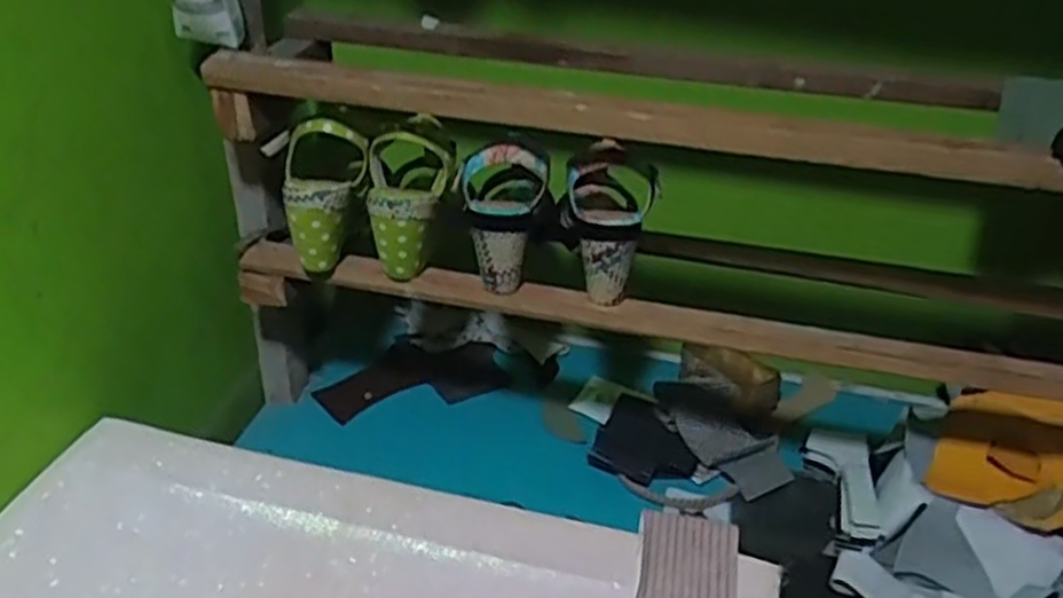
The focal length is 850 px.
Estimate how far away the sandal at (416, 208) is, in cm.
80.5
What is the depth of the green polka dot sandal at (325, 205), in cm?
80.5
